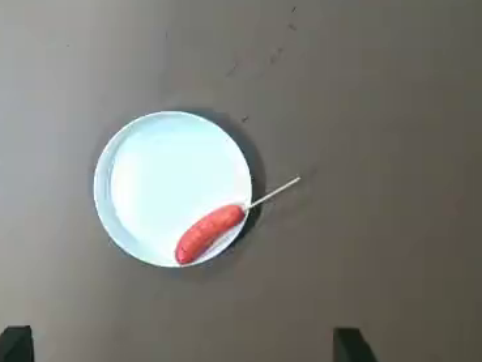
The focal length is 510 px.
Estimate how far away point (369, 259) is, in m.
0.60
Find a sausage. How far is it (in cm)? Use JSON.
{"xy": [222, 218], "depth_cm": 57.4}
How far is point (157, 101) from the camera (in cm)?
58.9
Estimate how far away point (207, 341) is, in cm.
62.2
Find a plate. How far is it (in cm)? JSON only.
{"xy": [170, 166], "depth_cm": 59.2}
